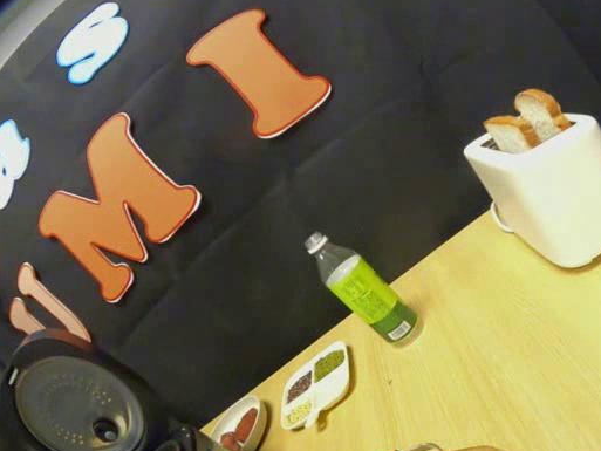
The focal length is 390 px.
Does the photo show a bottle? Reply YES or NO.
YES
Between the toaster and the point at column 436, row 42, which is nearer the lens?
the toaster
